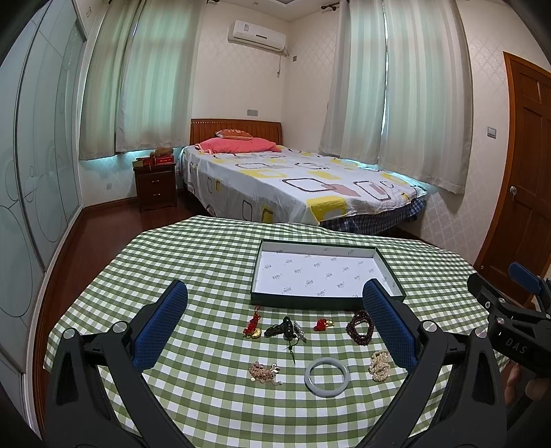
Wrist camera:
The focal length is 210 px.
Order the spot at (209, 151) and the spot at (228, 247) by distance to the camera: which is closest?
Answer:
The spot at (228, 247) is the nearer one.
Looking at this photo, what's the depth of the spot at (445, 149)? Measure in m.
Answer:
1.24 m or so.
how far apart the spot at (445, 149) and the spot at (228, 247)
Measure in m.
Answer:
Looks like 1.78 m.
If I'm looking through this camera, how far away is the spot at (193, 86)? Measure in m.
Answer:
Its depth is about 1.94 m.
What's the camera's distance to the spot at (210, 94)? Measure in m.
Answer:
Approximately 2.25 m.
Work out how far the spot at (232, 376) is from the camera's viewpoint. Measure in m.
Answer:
Its depth is about 0.25 m.
